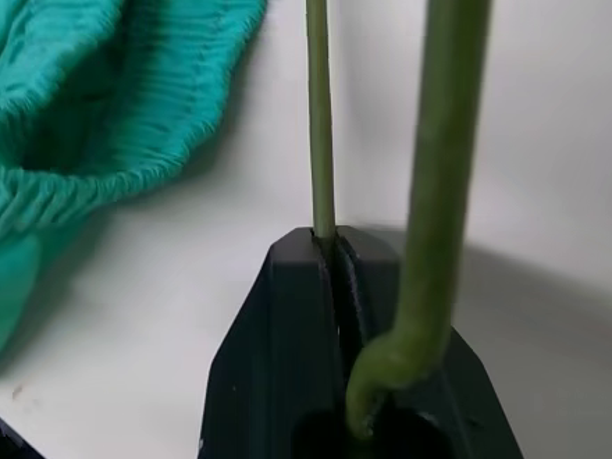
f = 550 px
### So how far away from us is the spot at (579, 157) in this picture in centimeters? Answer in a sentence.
The spot at (579, 157) sits about 8 centimetres away.

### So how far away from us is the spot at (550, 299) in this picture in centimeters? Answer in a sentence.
The spot at (550, 299) sits about 9 centimetres away.

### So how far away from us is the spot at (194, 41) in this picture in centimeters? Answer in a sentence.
The spot at (194, 41) sits about 10 centimetres away.

